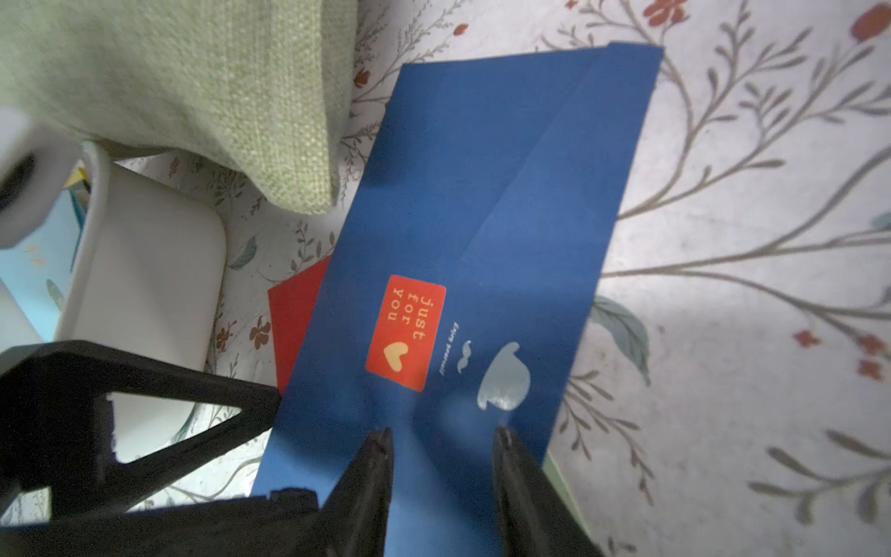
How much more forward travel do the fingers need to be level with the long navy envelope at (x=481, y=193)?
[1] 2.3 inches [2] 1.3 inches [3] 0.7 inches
[1]

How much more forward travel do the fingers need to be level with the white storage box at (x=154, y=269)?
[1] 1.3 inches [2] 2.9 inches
[2]

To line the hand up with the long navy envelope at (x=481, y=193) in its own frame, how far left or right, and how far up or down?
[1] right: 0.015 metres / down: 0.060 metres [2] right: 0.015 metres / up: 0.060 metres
[2]

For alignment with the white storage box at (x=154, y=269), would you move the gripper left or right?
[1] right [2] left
[2]

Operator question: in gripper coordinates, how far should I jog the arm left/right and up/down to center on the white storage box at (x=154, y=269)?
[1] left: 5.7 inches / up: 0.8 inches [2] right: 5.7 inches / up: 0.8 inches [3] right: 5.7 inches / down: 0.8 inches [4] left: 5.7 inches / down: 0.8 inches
[1]

